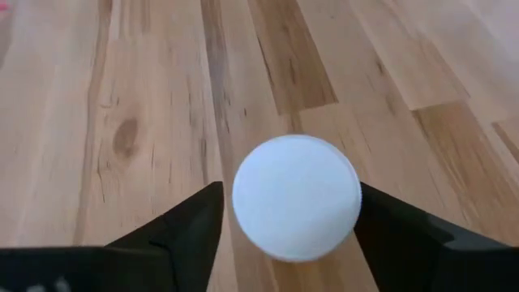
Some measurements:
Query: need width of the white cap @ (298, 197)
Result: Just about 44 millimeters.
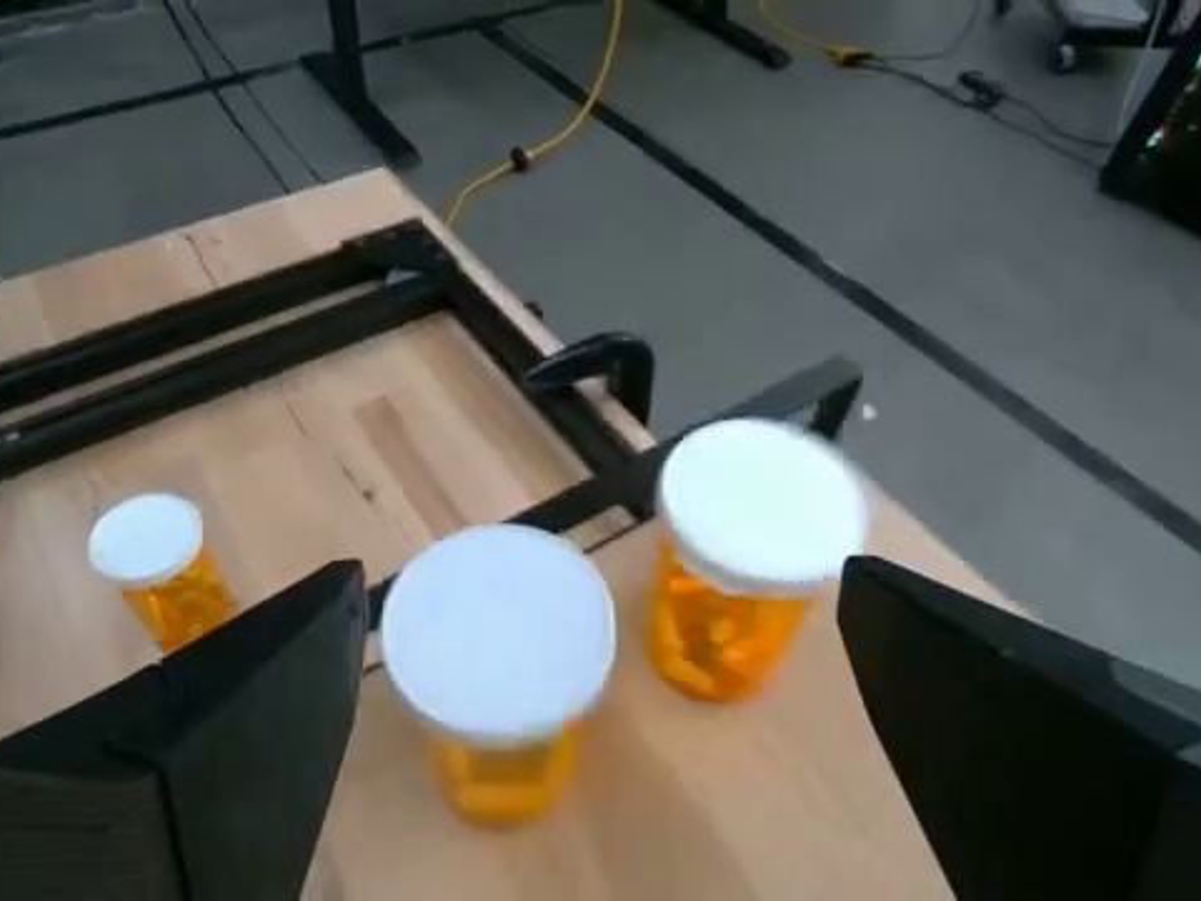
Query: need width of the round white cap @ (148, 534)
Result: Just about 46 millimeters.
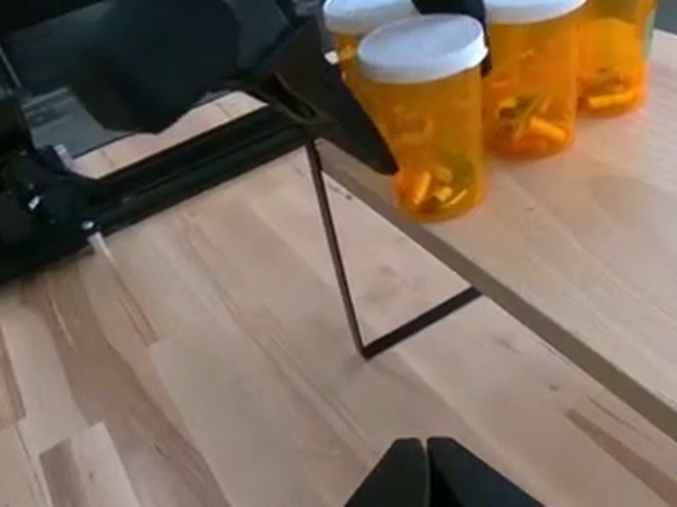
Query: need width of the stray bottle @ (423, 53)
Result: Just about 38 millimeters.
